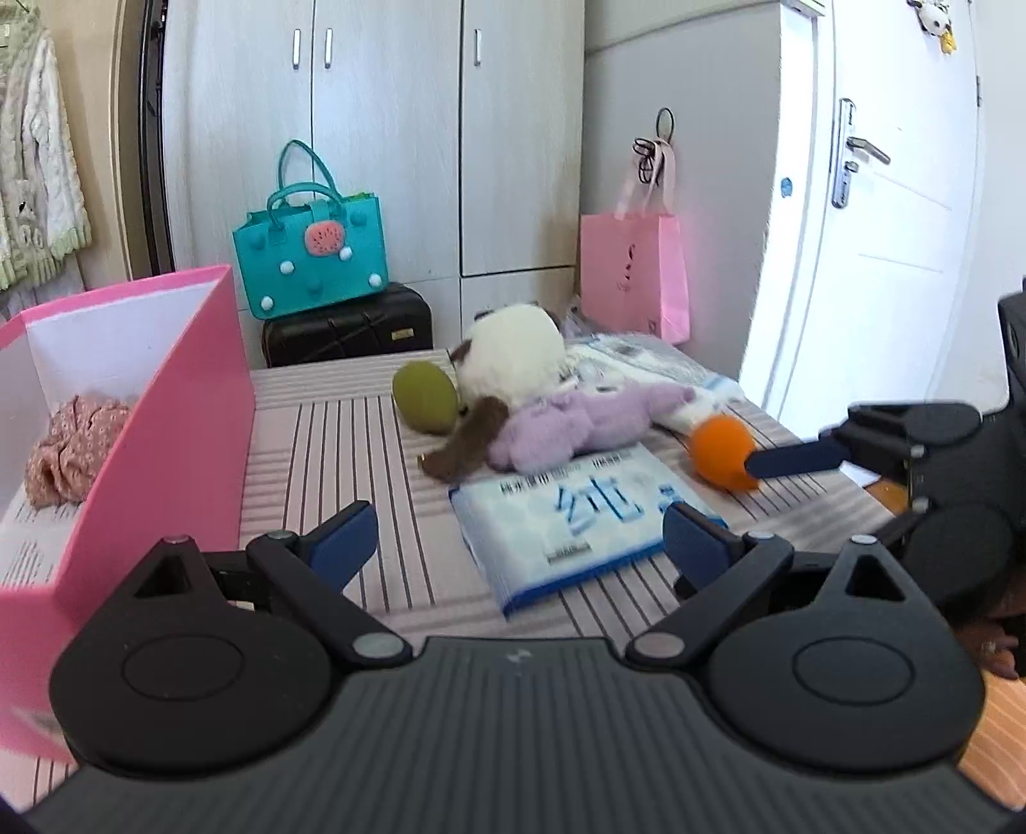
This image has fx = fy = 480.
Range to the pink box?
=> Close to 27.5 cm.
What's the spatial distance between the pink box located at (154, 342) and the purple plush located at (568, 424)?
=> 29.8 cm or so.
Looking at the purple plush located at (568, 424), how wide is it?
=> It measures about 3.7 cm.
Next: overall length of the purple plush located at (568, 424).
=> About 12.5 cm, I think.
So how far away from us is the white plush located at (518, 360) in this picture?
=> I'd say 29.4 cm.
